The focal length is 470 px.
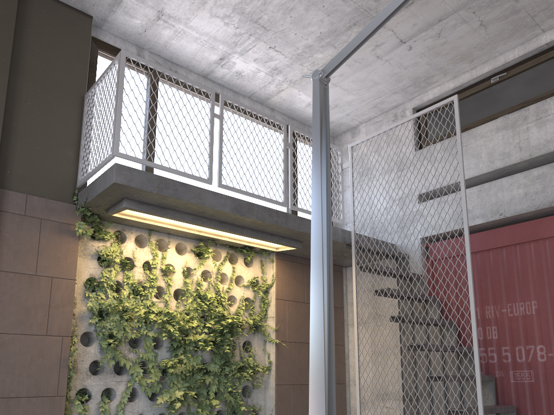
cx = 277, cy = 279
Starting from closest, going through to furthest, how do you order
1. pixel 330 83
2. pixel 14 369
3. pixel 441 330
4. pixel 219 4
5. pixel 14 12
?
pixel 14 369 < pixel 14 12 < pixel 219 4 < pixel 441 330 < pixel 330 83

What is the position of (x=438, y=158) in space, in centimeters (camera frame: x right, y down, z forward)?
(195, -145, 572)

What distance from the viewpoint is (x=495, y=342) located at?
5.04 m

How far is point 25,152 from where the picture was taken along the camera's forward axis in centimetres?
411

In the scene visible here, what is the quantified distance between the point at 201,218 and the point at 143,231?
0.76 m

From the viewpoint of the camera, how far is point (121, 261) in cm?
465

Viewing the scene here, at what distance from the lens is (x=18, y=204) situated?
4.00 m

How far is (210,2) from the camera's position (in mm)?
4545

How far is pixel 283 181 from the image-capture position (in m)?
4.89

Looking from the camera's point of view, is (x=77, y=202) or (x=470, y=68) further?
(x=470, y=68)

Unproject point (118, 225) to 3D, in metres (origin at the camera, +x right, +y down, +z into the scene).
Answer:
(-1.57, -0.53, 4.70)

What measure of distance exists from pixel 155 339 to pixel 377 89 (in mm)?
4049

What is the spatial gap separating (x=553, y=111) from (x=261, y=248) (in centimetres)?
336

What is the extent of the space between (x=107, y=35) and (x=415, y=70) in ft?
11.3

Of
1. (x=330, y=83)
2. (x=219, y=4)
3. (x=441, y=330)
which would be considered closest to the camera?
(x=219, y=4)

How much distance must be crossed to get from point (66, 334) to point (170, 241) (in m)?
1.47

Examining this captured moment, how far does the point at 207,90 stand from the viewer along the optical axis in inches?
173

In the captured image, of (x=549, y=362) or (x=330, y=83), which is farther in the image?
(x=330, y=83)

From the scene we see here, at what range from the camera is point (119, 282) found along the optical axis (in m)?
4.64

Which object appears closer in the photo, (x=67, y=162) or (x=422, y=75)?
(x=67, y=162)

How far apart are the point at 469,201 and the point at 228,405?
352 centimetres

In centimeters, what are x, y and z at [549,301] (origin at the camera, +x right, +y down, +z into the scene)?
(269, 23, 469)

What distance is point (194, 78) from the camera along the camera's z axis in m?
5.59
